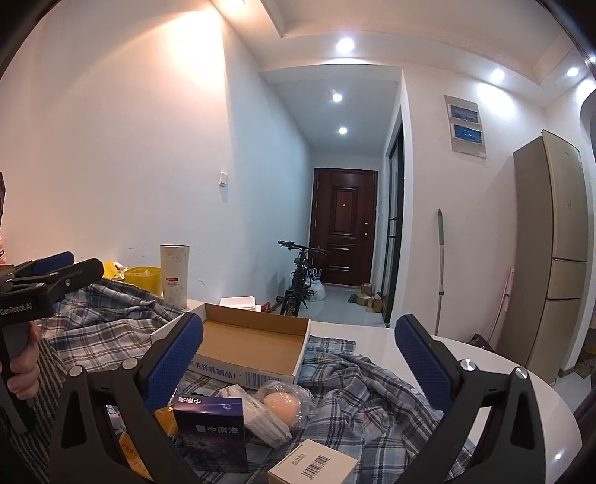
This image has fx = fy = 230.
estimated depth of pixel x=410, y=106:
1311 mm
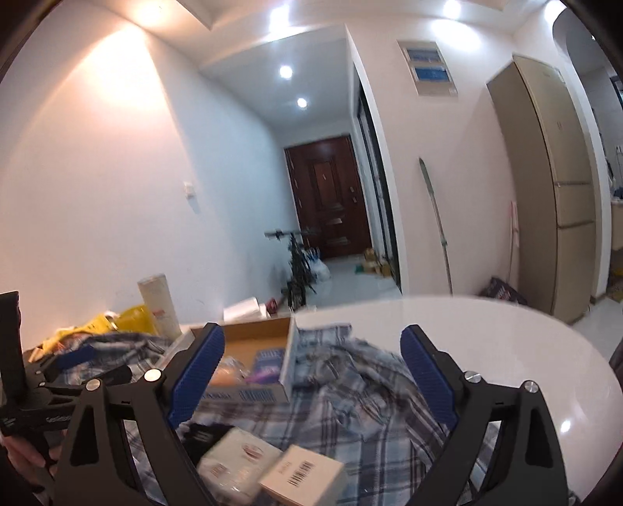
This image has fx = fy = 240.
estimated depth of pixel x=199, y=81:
1416 mm
